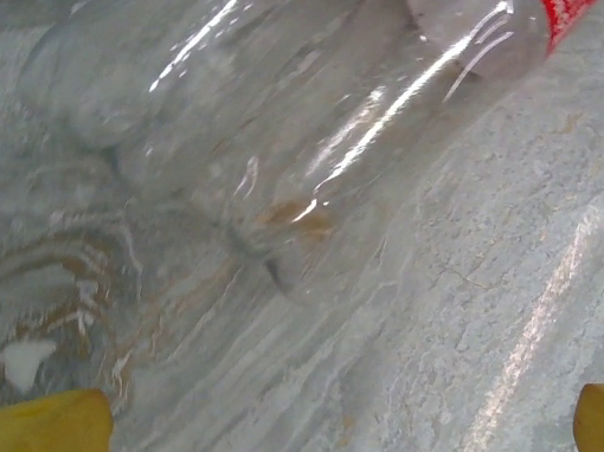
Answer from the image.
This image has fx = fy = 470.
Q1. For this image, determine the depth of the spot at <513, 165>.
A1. 7.3 inches.

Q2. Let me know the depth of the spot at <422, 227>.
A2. 7.2 inches.

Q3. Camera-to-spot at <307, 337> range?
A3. 7.1 inches.

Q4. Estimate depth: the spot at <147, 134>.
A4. 7.6 inches.

